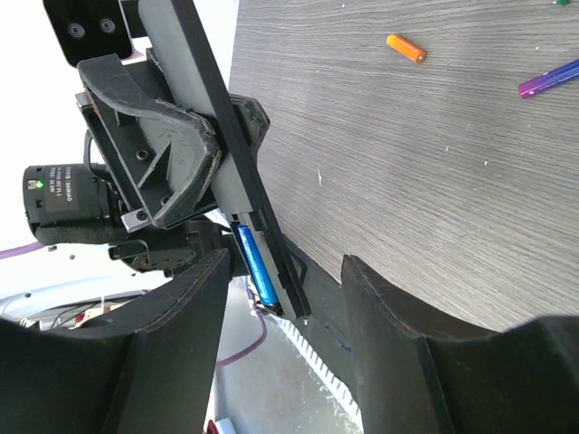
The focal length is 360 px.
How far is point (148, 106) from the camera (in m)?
0.162
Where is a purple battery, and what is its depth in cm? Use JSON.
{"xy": [559, 76], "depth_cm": 20.9}
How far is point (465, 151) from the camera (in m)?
0.269
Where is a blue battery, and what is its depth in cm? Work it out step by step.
Pixel: (264, 285)
Endpoints: (241, 225), (271, 305)
Size in pixels = sqrt((271 - 241)^2 + (305 - 225)^2) = 85 px
Real size: about 4.1 cm
Distance from the camera = focal length * real size / size in pixels = 360 * 4.1 / 85 = 17.4 cm
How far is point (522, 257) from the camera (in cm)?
23.8
